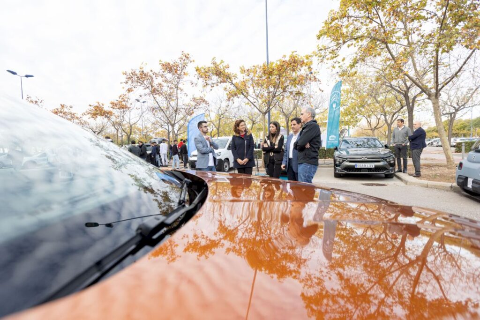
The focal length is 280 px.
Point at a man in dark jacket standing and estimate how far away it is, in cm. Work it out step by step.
Pixel: (307, 145)
Opposite edges: (306, 182), (309, 107)
Apparent span = √((309 - 306)² + (182 - 107)²) = 75 px
True span ≈ 130.4 cm
Depth = focal length · true span / apparent span = 280 · 130.4 / 75 = 486.8 cm
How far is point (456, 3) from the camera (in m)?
6.921
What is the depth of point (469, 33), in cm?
670.8
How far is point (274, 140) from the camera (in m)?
6.157
